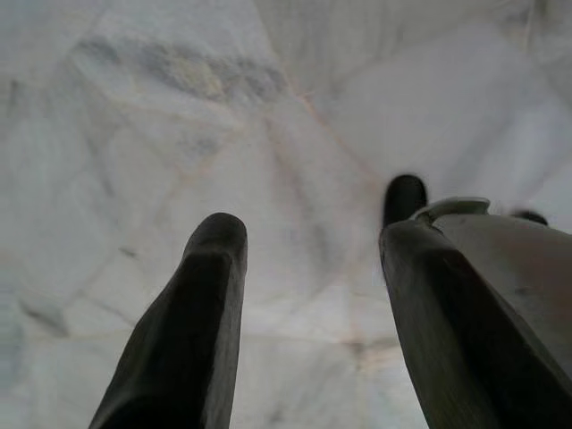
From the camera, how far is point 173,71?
around 639 mm
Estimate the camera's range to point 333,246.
around 633 mm
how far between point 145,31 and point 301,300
around 554 mm
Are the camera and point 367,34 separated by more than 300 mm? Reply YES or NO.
YES
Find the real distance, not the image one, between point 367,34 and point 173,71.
around 339 mm
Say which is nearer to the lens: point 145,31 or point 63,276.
point 145,31
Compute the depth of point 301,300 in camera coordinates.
around 651 mm
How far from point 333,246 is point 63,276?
around 571 mm
